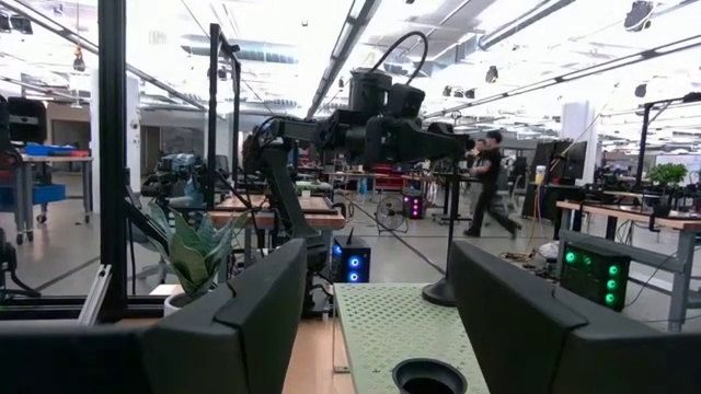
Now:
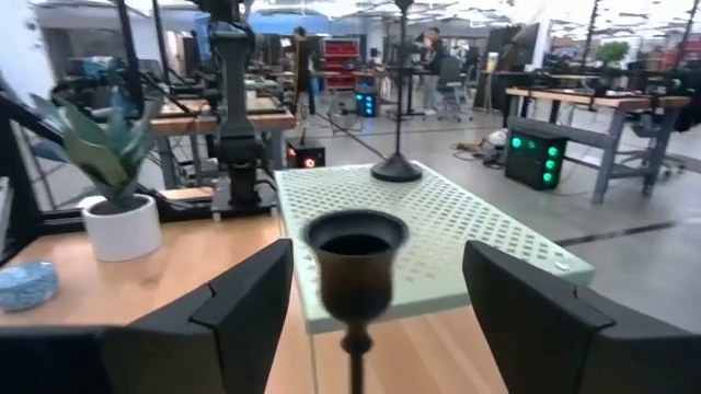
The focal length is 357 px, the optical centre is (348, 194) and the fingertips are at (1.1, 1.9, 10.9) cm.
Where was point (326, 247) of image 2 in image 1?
[407, 388]
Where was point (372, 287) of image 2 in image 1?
out of view
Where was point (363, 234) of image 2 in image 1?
[431, 378]
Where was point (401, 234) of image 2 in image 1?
[462, 385]
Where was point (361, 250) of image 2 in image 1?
[430, 392]
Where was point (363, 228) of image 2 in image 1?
[431, 374]
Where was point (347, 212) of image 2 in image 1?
[420, 360]
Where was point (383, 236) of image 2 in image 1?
[448, 384]
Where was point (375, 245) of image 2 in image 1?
[442, 389]
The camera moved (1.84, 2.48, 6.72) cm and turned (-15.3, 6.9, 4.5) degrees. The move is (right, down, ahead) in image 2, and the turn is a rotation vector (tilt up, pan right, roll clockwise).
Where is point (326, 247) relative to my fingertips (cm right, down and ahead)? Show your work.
In image 1: (407, 388)
Lens distortion: small
Without the rotation = (407, 388) rotated by (15.3, -6.9, -4.5) degrees = (370, 273)
Parallax in x = 370 − 326 = 44 px
Pixels from centre = 370 − 348 = 22 px
Depth = (focal length × move right − pixels from centre × move ahead) / parallax = (357 × 1.84 − 22 × 6.72) / 44 = (656.88 − 147.84) / 44 = 509.04 / 44 = 11.6 cm
Right of the camera = (x − centre x) × depth / focal length = (326 − 348) × 11.6 / 357 = -0.7 cm
Down from the camera = (y − centre y) × depth / focal length = (247 − 194) × 11.6 / 357 = 1.7 cm
Offset = (right, down, depth) − fingertips = (-0.7, 1.7, 11.6) − (1.1, 1.9, 10.9) = (-1.8, -0.2, 0.7) cm
If I closed now, would that point be between the fingertips? maybe
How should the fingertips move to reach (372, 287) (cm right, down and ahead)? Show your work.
In image 1: out of view, so can't triangulate
Estimated depth ≈ 10.2 cm
Right of the camera = (x − centre x) × depth / focal length = (372 − 348) × 10.2 / 357 = 0.7 cm
Down from the camera = (y − centre y) × depth / focal length = (287 − 194) × 10.2 / 357 = 2.7 cm
Offset = (right, down, depth) − fingertips = (0.7, 2.7, 10.2) − (1.1, 1.9, 10.9) = (-0.4, 0.8, -0.7) cm
If I closed now, would that point be between the fingertips? yes
